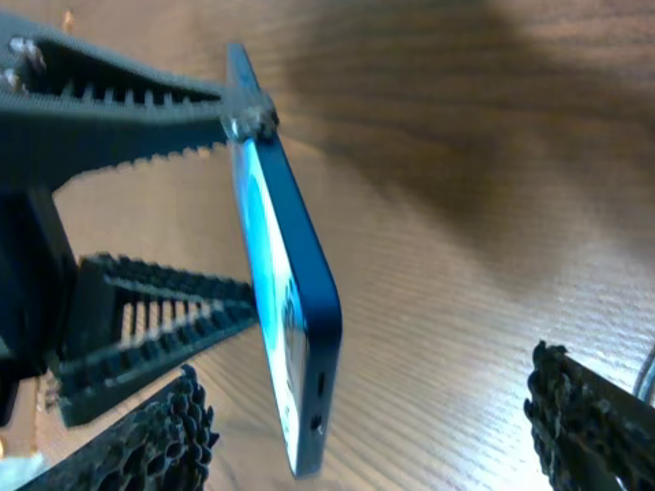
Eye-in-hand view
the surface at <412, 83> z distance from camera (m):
0.22
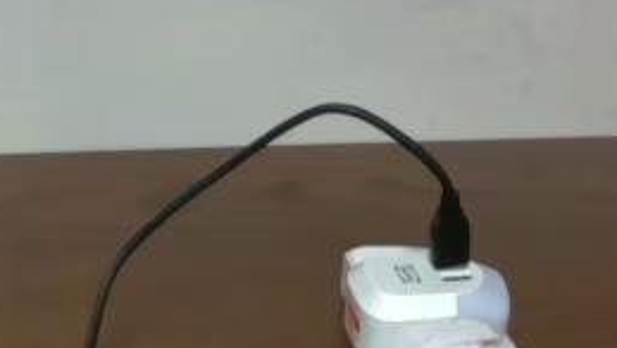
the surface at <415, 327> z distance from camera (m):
0.34
